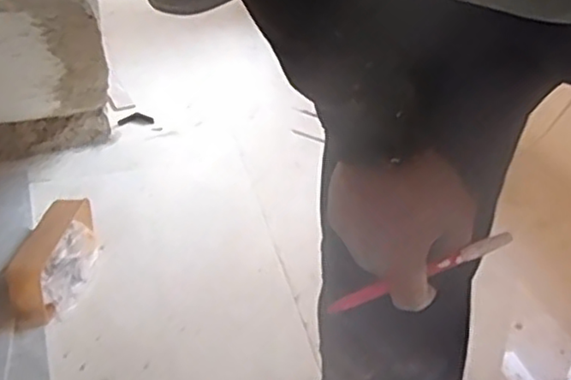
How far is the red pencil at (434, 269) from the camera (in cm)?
49.5
